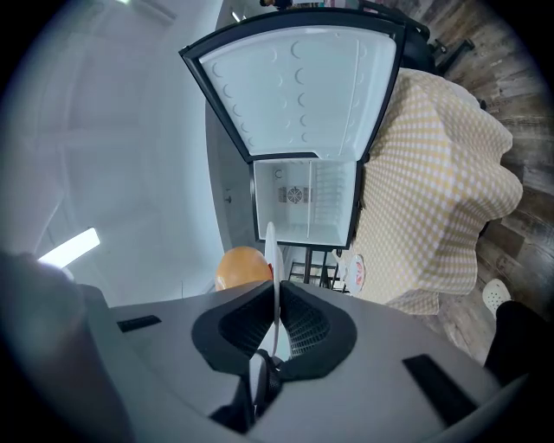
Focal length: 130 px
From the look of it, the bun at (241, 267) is 119 mm from the camera.
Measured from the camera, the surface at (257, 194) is 591 mm away.
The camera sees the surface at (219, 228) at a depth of 1788 mm.
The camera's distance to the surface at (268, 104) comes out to 274 mm.
